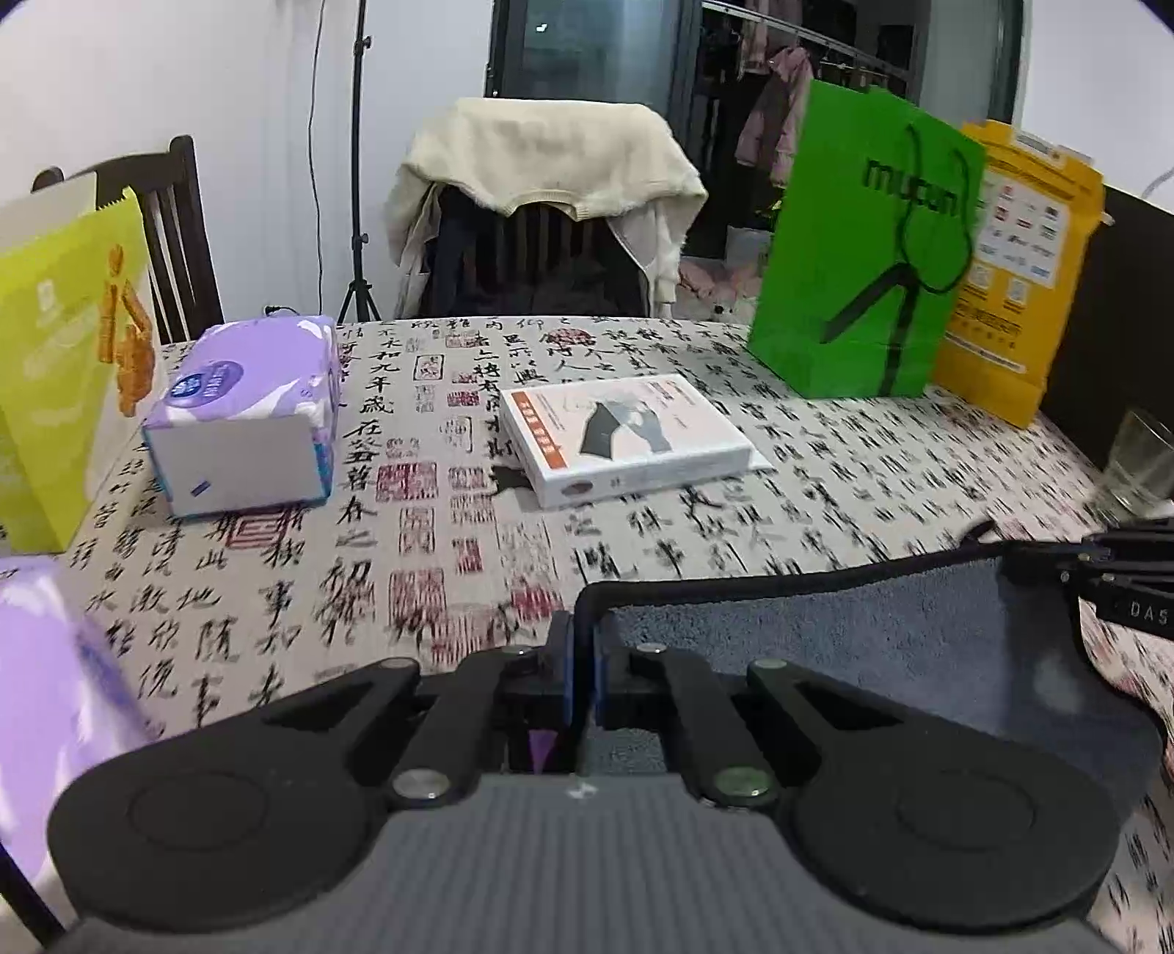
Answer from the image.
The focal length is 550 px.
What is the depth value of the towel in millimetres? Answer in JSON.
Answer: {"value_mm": 218}
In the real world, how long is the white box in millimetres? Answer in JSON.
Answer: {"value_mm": 137}
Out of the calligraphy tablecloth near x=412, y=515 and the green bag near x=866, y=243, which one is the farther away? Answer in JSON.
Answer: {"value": "green bag"}
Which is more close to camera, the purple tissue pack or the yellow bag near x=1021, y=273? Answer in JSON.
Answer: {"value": "purple tissue pack"}
